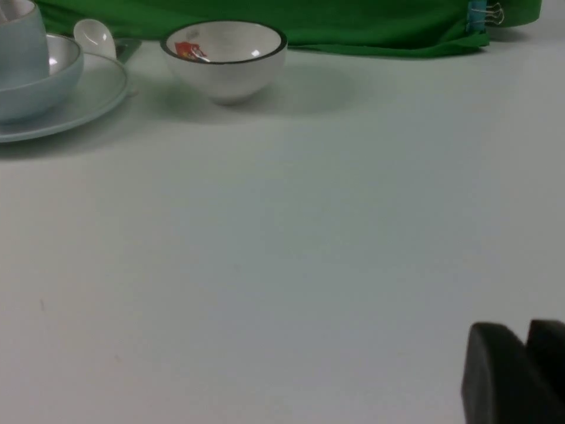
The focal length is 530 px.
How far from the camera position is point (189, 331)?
28.1cm

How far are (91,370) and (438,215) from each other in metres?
0.228

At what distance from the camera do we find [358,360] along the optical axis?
263 mm

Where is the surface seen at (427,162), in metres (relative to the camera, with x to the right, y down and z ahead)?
(0.112, -0.039, 0.407)

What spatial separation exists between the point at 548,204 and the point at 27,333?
33.0 centimetres

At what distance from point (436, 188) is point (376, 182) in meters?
0.044

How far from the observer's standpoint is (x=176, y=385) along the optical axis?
0.839ft

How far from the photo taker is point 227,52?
511mm

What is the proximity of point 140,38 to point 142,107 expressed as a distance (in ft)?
0.567

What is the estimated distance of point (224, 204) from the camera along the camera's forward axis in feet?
1.213

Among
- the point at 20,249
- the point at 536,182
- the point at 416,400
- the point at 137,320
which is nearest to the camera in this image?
the point at 416,400

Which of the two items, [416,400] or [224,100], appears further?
[224,100]

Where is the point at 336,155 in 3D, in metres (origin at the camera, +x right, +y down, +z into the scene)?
(0.042, -0.045, 0.418)

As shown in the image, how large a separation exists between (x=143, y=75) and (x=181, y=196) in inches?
8.50

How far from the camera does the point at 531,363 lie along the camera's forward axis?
90 millimetres

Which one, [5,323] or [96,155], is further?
[96,155]

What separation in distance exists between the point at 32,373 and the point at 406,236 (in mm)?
221

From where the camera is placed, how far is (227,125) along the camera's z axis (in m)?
0.459

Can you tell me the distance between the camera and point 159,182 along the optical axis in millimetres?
393

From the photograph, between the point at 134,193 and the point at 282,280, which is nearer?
the point at 282,280

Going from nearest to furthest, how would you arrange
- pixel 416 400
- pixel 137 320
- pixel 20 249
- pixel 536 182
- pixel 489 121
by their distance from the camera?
pixel 416 400 < pixel 137 320 < pixel 20 249 < pixel 536 182 < pixel 489 121

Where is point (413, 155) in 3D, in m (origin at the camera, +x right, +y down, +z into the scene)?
(0.103, -0.045, 0.416)

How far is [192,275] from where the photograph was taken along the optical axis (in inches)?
12.41
